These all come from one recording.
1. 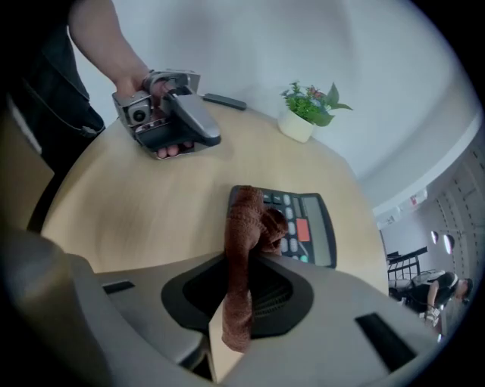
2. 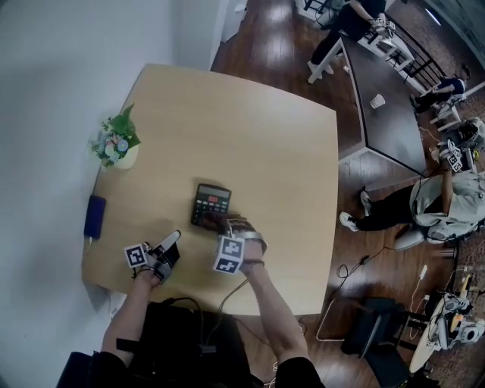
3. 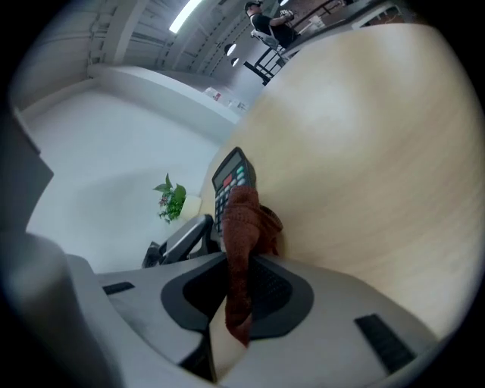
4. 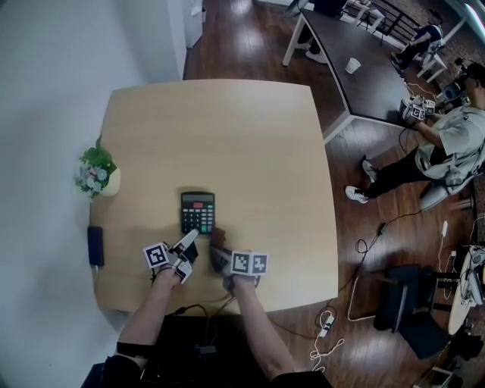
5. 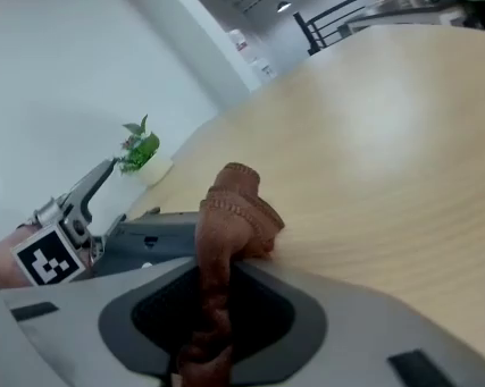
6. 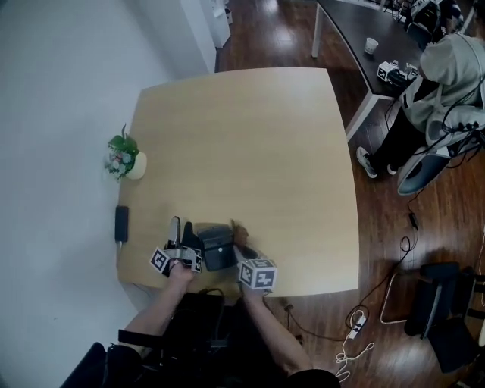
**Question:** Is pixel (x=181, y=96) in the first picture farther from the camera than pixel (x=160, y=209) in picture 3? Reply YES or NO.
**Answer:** NO

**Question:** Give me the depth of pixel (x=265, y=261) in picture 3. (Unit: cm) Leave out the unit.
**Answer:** 8.2

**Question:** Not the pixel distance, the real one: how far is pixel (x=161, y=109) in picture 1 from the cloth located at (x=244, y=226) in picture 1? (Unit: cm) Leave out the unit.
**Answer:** 20.0

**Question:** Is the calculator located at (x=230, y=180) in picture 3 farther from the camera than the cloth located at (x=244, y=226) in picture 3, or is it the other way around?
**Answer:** calculator

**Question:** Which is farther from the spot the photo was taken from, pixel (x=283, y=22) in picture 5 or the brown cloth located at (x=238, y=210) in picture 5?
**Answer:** pixel (x=283, y=22) in picture 5

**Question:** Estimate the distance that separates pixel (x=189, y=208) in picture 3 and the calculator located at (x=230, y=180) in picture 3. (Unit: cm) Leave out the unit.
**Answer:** 34.5

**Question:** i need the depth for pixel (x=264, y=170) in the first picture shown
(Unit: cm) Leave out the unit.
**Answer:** 22.1

